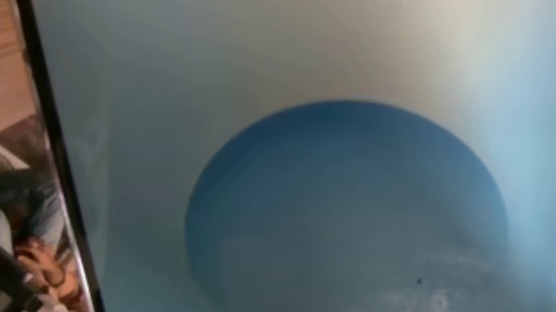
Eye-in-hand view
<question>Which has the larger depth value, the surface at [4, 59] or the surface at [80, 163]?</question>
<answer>surface at [4, 59]</answer>
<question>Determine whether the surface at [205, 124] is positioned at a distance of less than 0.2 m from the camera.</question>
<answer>Yep</answer>
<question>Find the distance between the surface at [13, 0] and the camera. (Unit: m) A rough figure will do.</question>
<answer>0.07</answer>
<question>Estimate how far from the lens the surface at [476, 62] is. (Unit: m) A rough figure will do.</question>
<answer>0.07</answer>
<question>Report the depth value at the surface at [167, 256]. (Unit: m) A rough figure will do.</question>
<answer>0.08</answer>
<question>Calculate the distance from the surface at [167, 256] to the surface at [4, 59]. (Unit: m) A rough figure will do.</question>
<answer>0.54</answer>
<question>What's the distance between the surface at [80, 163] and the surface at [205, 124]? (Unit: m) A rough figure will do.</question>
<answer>0.02</answer>
